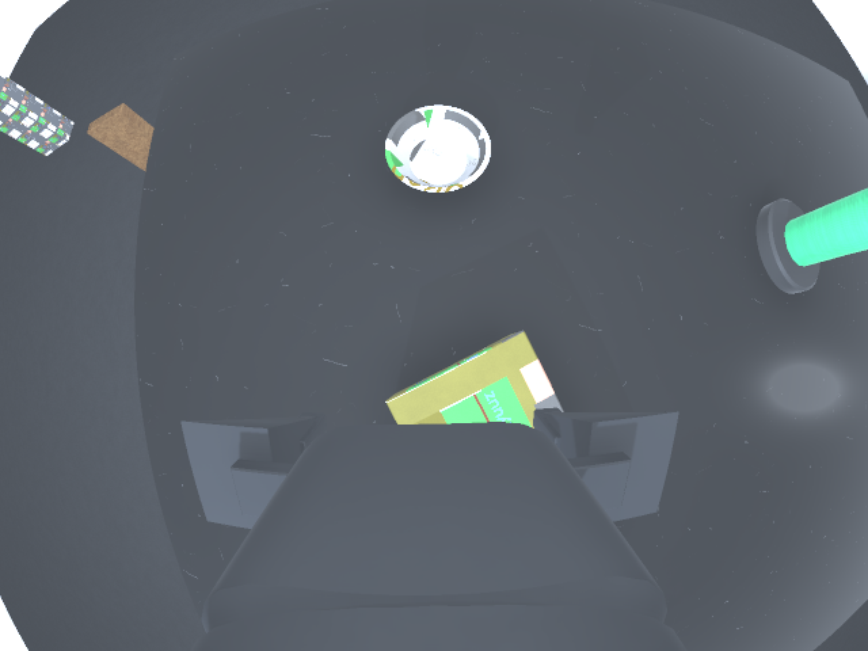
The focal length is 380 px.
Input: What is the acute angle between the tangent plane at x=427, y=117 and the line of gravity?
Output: approx. 30 deg
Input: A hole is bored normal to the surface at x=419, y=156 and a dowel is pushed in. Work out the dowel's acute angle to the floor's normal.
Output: approx. 0 deg
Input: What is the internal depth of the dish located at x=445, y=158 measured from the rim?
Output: approx. 20 mm
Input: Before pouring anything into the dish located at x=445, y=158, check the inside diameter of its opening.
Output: approx. 65 mm
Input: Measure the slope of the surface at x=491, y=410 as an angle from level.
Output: approx. 0 deg
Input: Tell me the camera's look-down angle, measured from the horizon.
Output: approx. 85 deg
